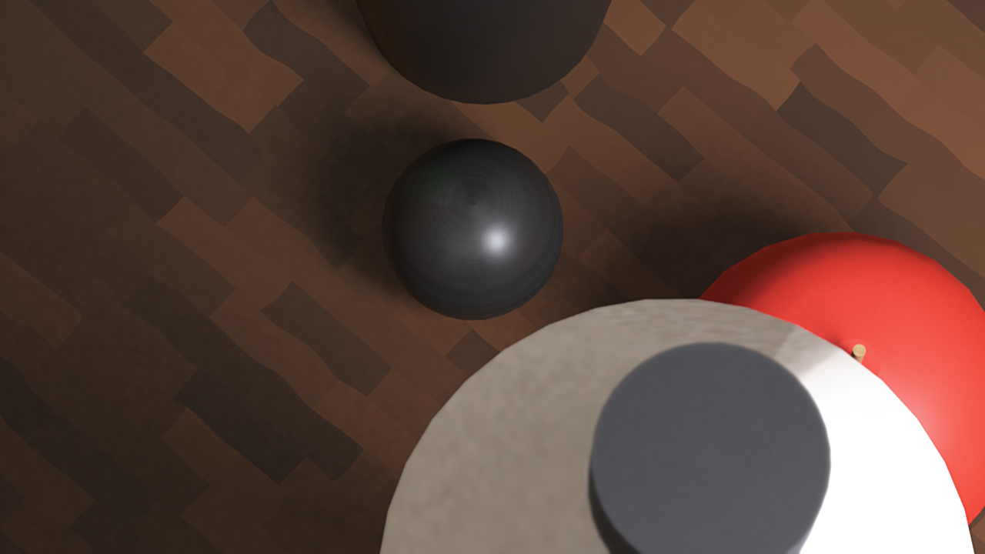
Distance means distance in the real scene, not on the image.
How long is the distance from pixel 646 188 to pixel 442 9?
9.1 centimetres

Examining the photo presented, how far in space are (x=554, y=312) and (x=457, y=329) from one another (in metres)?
0.022

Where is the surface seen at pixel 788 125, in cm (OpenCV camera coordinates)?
(6.7, -3.4, 75.6)

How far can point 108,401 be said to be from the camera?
29.01 inches

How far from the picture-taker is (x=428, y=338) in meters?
0.741

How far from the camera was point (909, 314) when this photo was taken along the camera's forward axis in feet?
2.213

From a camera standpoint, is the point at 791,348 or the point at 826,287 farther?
the point at 826,287

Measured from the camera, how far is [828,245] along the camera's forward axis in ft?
2.258

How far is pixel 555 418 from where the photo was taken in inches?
18.02

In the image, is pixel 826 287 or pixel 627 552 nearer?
pixel 627 552

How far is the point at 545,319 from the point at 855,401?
268 mm

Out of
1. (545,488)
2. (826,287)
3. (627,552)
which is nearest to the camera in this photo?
(627,552)

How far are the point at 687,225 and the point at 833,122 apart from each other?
0.042 metres

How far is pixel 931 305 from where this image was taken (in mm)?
678

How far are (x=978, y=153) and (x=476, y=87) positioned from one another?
115 mm

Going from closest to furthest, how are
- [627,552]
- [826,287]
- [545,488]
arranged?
[627,552], [545,488], [826,287]

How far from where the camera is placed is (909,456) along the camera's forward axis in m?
0.480

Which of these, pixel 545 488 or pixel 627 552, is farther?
pixel 545 488

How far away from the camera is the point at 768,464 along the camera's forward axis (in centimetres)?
41.3

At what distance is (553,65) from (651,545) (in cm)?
33.8

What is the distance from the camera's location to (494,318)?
74.3 centimetres

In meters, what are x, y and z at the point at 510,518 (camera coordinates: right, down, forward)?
(0.002, 0.033, 0.454)

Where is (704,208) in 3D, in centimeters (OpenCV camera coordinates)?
(4.8, -1.5, 75.0)
